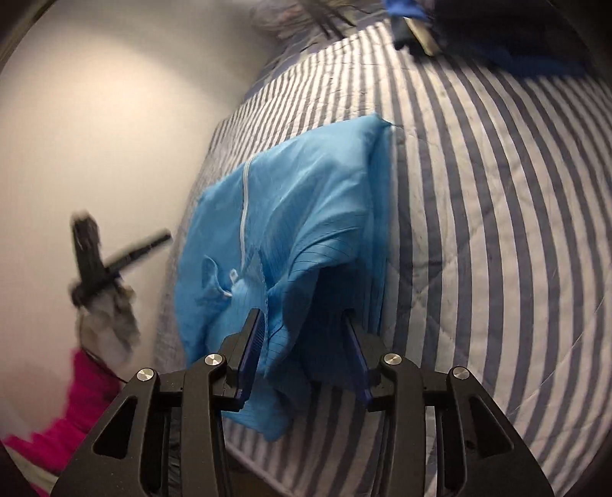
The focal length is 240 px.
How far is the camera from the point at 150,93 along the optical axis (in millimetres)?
469

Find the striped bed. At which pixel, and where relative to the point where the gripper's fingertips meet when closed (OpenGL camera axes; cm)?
[477,190], offset (12.4, 8.1, 0.0)

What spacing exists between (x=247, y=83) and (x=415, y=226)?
919 mm

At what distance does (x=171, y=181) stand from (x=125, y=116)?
25.1 centimetres

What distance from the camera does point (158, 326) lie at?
0.455 metres

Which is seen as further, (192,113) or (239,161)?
(192,113)

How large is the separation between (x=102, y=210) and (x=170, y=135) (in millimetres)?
287

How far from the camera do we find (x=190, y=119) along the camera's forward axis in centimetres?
57.7

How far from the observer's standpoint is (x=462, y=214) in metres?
0.135

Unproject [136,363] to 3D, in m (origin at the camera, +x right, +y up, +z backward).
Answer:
(-0.406, -0.270, -0.425)

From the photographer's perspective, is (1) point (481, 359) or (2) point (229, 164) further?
(2) point (229, 164)

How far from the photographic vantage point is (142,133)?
470 mm

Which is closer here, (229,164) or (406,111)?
(406,111)

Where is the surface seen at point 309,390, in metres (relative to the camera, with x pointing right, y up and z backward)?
(0.006, -0.112, -0.170)

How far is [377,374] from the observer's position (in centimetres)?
7.1

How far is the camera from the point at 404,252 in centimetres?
16.1

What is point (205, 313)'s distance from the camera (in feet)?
0.835

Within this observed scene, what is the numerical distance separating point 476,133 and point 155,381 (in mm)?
253
